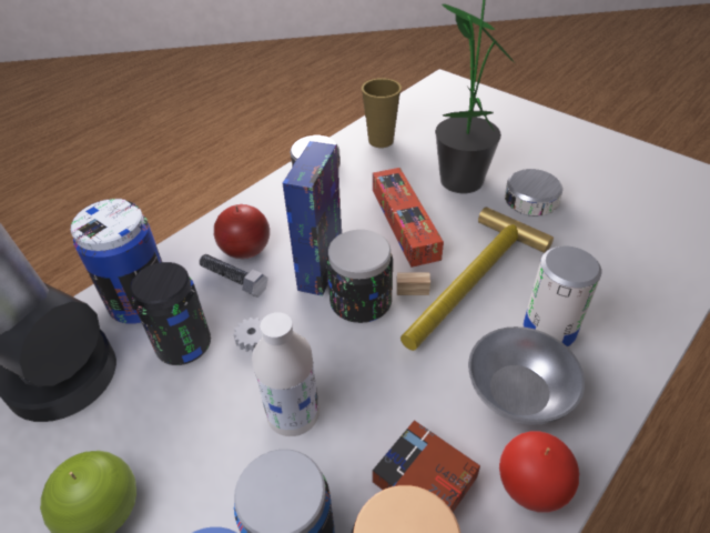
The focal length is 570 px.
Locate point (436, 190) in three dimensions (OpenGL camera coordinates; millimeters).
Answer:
(134, 125, -941)

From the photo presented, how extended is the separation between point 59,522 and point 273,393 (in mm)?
218

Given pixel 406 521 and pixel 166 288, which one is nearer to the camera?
pixel 406 521

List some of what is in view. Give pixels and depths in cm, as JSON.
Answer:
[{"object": "jar", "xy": [114, 252], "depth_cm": 66.4}, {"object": "box", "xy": [313, 213], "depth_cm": 67.8}, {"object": "bolt", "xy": [236, 274], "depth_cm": 78.3}]

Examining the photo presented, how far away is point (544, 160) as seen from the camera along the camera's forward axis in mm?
994

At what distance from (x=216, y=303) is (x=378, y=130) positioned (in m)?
0.43

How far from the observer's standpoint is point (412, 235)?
2.646 feet

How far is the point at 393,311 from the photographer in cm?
75.9

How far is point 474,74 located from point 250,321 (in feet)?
1.56

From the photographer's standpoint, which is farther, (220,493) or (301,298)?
(301,298)

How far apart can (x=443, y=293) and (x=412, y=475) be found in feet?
0.84

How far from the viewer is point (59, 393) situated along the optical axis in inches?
25.22

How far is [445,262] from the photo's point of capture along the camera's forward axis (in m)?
0.82

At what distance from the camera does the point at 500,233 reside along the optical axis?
828 mm

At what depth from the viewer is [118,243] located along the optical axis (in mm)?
661

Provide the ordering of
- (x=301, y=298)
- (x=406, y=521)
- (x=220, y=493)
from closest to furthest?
(x=406, y=521) → (x=220, y=493) → (x=301, y=298)

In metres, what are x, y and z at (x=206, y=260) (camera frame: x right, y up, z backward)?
(-0.208, 0.009, -0.804)

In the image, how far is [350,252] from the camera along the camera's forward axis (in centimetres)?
70.0
